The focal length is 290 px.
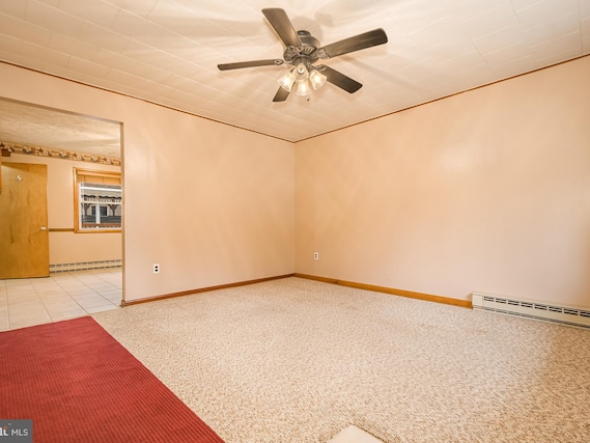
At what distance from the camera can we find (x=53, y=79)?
10.4 feet

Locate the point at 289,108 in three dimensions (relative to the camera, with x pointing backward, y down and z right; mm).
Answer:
(-4133, -1635, -78)

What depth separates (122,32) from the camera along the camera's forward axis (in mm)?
2488

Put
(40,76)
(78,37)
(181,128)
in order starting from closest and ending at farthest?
(78,37)
(40,76)
(181,128)

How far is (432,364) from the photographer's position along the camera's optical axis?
2.15m

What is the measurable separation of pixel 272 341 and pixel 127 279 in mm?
2274

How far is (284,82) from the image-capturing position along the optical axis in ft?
8.01

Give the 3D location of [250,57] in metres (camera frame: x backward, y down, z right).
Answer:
(-2.88, -1.65, -0.45)

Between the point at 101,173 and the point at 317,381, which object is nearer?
the point at 317,381

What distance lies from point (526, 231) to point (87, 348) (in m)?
4.54

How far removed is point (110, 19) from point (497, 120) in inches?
161

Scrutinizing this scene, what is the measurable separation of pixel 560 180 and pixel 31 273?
8624 millimetres

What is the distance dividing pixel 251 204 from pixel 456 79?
3470 millimetres

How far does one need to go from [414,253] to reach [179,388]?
3.40 meters

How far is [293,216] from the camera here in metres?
5.80

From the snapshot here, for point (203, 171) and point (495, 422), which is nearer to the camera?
point (495, 422)

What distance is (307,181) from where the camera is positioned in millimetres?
5585

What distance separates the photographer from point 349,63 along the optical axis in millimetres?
2963

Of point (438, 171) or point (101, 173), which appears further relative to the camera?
point (101, 173)

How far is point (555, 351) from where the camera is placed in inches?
92.2

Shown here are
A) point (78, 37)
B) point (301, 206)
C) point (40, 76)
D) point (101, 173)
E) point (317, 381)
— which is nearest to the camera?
point (317, 381)

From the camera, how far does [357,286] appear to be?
4752mm

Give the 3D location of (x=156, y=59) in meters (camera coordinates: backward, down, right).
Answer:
(-2.89, -1.65, -1.42)
